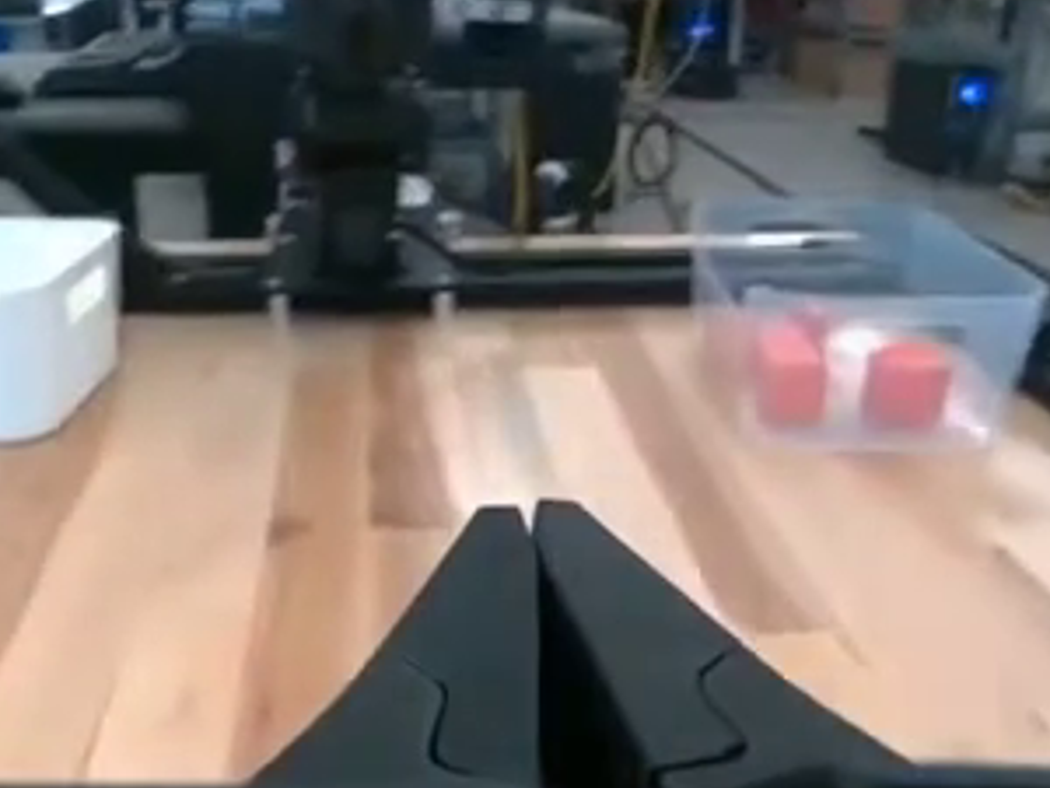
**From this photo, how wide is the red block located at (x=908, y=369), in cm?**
around 4.1 cm

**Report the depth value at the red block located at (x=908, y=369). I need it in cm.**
around 53.7 cm

